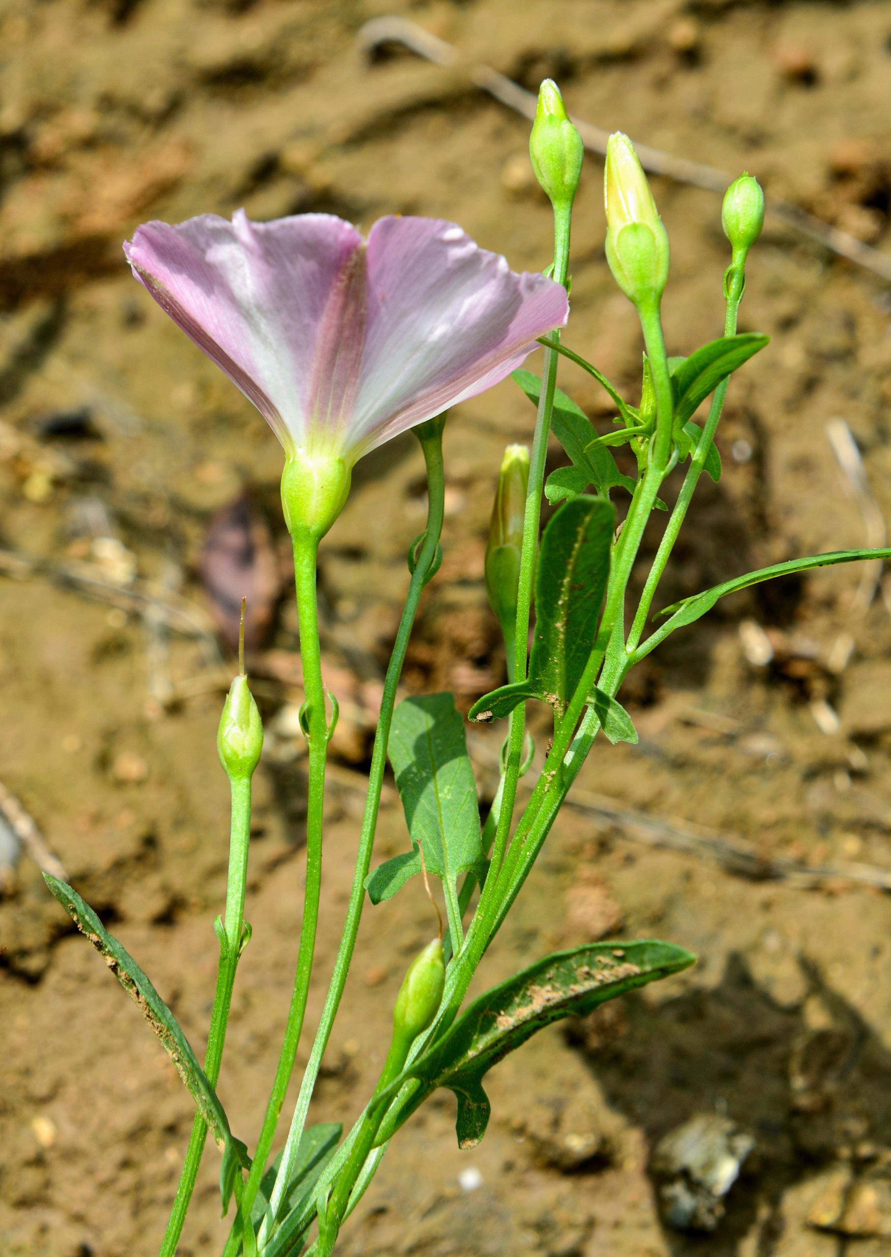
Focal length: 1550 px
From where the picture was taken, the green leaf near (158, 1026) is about 9.5 cm away.
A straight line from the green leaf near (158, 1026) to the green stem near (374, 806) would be 1.9 cm long.
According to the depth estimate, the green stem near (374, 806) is 10.0 cm from the camera.
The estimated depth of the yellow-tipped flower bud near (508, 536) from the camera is 10.7 cm.
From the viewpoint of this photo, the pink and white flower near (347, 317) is 9.3 cm away.
